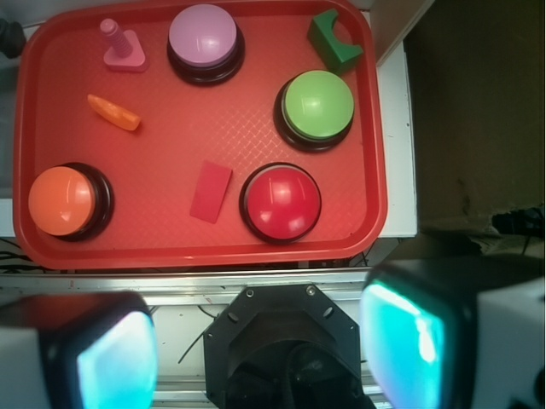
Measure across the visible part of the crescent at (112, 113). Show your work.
Real size: about 5.9 cm
Opposite edges: (87, 101), (137, 126)
Size in pixels = sqrt((137 - 87)^2 + (126 - 101)^2) = 56 px
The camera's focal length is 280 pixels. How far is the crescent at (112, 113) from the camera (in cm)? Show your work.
Depth = focal length * real size / size in pixels = 280 * 5.9 / 56 = 29.5 cm
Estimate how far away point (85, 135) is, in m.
0.305
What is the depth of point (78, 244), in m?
0.299
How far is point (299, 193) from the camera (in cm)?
27.7
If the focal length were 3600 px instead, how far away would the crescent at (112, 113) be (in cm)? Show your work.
Depth = focal length * real size / size in pixels = 3600 * 5.9 / 56 = 379.3 cm
